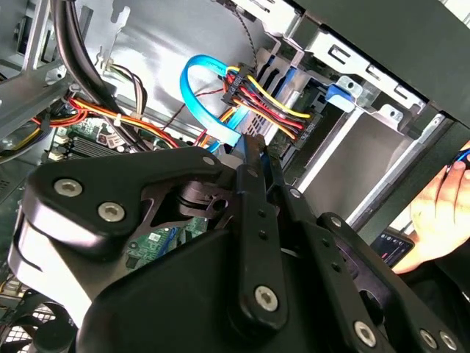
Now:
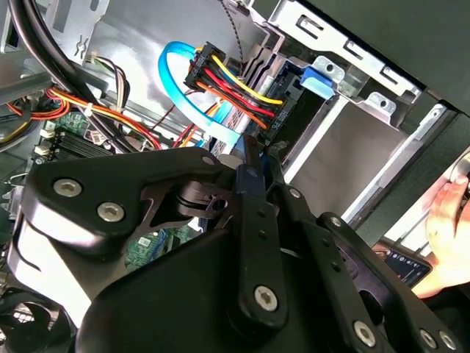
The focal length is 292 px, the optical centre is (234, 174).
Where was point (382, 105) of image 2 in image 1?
[391, 115]
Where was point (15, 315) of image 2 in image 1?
[34, 315]
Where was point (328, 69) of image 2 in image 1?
[349, 86]
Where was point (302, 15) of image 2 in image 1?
[334, 45]
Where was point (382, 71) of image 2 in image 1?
[396, 89]
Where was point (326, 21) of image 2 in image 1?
[353, 50]
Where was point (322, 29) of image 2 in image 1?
[349, 56]
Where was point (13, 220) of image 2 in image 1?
hidden
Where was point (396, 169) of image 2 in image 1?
[402, 168]
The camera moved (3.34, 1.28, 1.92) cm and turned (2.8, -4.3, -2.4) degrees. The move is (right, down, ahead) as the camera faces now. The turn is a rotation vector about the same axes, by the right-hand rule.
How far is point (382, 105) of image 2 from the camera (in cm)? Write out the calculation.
Same point in image 1: (391, 115)
Lens distortion: small
Without the rotation = (391, 115) rotated by (-2.8, 4.3, 2.4) degrees = (421, 135)
Shift in x = 421 - 382 = 39 px
Pixels from centre = 421 - 234 = 187 px
Depth = (focal length * move right - pixels from centre * move ahead) / shift = (292 * 3.34 - 187 * 1.92) / 39 = (975.28 - 359.04) / 39 = 616.24 / 39 = 15.8 cm
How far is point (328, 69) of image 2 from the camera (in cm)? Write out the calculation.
Same point in image 1: (349, 86)
Lens distortion: small
Without the rotation = (349, 86) rotated by (-2.8, 4.3, 2.4) degrees = (377, 104)
Shift in x = 377 - 328 = 49 px
Pixels from centre = 377 - 234 = 143 px
Depth = (focal length * move right - pixels from centre * move ahead) / shift = (292 * 3.34 - 143 * 1.92) / 49 = (975.28 - 274.56) / 49 = 700.72 / 49 = 14.3 cm
